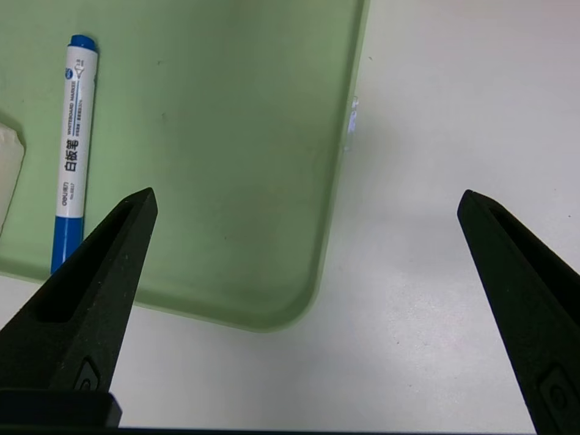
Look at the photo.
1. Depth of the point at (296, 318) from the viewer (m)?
Approx. 0.236 metres
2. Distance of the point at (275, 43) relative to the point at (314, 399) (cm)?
Approx. 21.5 centimetres
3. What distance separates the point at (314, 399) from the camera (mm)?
Approx. 244 millimetres
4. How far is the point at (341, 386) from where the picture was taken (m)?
Approx. 0.241 metres
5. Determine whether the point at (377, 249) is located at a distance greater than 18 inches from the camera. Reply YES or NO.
NO
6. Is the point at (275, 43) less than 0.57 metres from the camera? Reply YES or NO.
YES
